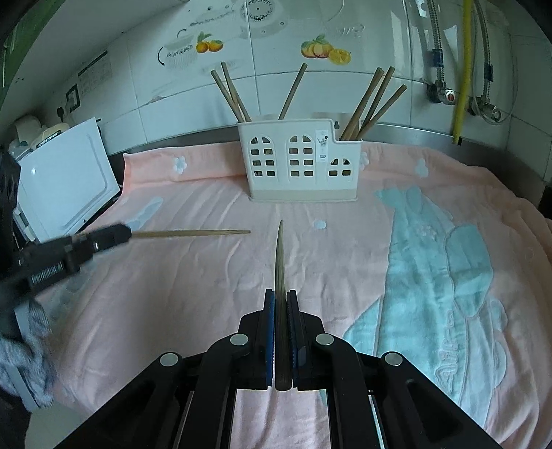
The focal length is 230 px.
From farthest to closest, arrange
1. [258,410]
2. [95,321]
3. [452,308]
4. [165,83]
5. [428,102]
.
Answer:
[165,83] → [428,102] → [95,321] → [452,308] → [258,410]

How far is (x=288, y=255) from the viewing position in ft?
0.921

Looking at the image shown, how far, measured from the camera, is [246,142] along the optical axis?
34.1 centimetres

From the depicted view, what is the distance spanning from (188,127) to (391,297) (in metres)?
0.544

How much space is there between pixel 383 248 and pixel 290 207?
0.165 meters

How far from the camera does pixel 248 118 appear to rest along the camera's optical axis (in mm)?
340

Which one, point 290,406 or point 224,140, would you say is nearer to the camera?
point 290,406

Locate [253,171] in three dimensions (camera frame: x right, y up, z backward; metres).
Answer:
(-0.039, 0.089, -0.372)

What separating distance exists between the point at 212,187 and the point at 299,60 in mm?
329

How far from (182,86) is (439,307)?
62.5cm

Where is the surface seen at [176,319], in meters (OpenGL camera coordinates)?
(-0.110, -0.103, -0.214)

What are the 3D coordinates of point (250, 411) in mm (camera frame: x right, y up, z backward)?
(-21, -150, -133)

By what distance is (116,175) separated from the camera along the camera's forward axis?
55.7 centimetres

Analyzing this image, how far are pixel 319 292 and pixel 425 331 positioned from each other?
0.406 ft

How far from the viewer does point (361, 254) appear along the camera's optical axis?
0.883ft

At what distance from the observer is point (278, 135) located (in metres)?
0.321

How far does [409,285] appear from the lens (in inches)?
8.51

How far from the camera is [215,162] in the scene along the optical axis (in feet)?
1.584

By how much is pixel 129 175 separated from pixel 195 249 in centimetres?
39.7

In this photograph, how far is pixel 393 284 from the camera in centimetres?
22.4

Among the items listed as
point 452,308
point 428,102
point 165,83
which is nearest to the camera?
point 452,308

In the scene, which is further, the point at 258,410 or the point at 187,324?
the point at 187,324
